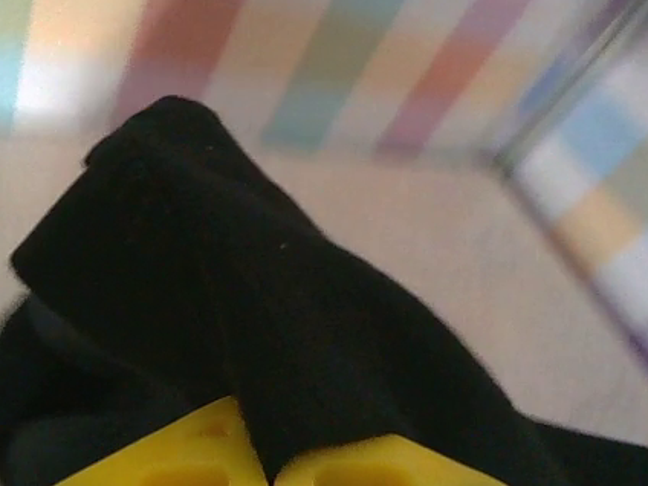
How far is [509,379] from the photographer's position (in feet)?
1.982

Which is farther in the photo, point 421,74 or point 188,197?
point 421,74

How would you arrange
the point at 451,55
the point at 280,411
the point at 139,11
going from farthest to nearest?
the point at 451,55, the point at 139,11, the point at 280,411

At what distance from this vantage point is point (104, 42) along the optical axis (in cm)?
48.8

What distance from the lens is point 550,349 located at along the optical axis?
66.9 cm

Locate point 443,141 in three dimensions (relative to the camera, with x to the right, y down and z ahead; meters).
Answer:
(0.164, -0.141, 0.841)

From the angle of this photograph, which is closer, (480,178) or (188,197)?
(188,197)

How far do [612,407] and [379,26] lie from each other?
459 millimetres

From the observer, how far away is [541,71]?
2.661ft

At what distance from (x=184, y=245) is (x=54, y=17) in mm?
448

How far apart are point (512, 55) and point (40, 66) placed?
55.5 cm

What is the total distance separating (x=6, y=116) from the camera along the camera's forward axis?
0.499m

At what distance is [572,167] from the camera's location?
2.835ft

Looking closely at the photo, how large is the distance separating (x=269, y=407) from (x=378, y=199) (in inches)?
24.90

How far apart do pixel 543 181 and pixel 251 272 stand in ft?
2.906

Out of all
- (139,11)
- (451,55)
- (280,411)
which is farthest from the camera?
(451,55)

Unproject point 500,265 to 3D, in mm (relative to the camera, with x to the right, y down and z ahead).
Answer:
(205, 25, 730)

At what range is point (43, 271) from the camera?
0.101m

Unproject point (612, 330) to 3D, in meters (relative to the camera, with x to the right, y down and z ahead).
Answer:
(0.341, 0.103, 0.754)

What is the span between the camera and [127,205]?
9.2 cm

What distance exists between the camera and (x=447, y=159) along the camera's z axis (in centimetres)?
87.0

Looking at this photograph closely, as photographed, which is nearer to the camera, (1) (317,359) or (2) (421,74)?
(1) (317,359)

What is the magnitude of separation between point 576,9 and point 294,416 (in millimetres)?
795
